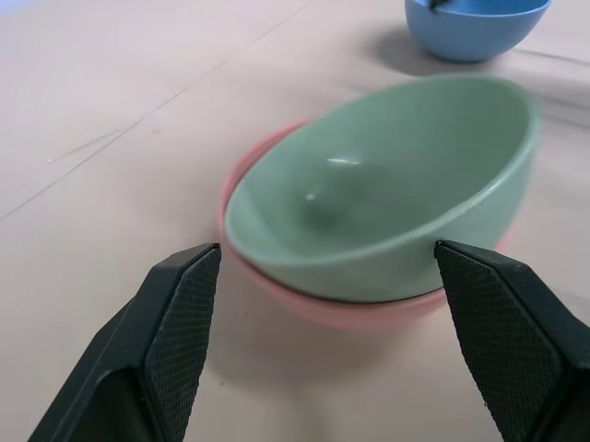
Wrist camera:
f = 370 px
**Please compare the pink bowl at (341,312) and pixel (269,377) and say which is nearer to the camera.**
pink bowl at (341,312)

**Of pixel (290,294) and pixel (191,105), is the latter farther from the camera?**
yes

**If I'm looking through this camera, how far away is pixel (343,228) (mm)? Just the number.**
197

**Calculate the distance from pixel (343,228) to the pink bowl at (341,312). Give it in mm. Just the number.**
78

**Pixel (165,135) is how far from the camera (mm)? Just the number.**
319

